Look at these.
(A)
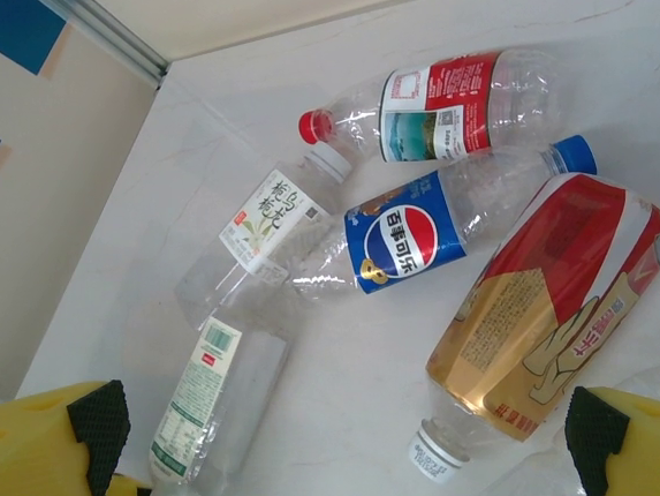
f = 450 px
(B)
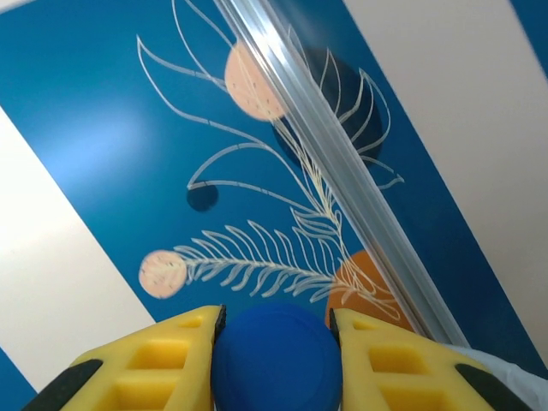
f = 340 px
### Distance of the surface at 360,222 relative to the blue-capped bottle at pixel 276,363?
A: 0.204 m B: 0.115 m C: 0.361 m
C

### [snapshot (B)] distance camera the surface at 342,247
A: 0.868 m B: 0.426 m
B

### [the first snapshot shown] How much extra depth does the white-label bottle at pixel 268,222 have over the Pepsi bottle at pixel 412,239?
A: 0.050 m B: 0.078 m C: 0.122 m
B

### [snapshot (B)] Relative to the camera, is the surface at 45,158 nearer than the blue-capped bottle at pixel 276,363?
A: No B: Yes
A

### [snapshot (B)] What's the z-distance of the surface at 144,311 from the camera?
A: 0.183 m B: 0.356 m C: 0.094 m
B

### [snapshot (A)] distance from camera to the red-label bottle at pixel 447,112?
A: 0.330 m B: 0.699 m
A

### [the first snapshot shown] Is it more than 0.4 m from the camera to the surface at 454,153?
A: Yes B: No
B

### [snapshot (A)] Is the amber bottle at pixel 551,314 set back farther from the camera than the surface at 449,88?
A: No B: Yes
A

